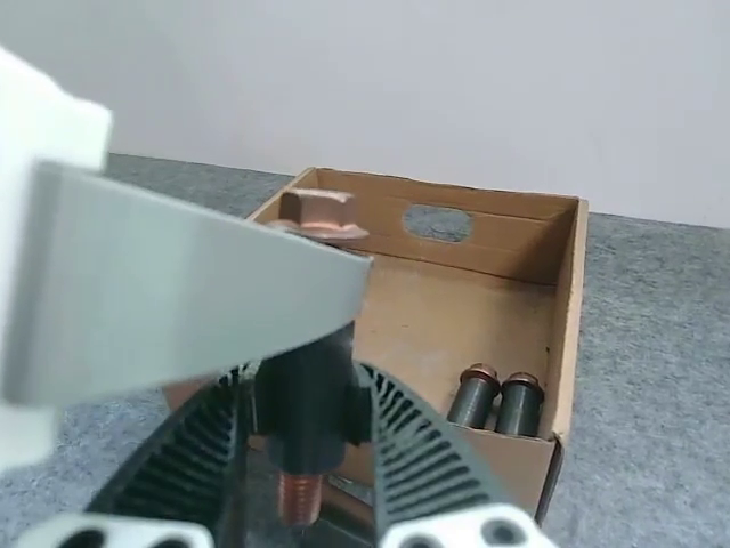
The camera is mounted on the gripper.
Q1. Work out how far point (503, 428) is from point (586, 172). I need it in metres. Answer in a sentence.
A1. As the crow flies, point (503, 428) to point (586, 172) is 0.266m.

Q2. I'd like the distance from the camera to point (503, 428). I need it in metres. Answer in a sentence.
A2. Point (503, 428) lies at roughly 0.235m from the camera.

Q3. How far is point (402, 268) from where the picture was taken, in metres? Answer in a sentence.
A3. Seen from the camera, point (402, 268) lies at a depth of 0.370m.

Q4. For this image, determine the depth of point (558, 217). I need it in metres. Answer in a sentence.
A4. The distance between the camera and point (558, 217) comes out to 0.315m.

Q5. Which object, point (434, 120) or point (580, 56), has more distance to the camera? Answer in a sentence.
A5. In this photo, of point (434, 120) and point (580, 56), the more distant one is point (434, 120).

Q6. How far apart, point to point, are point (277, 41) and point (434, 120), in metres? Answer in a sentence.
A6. In the real scene, point (277, 41) and point (434, 120) are separated by 0.150m, point to point.

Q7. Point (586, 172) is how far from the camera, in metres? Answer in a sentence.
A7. From the viewpoint of this photo, point (586, 172) is 0.420m away.

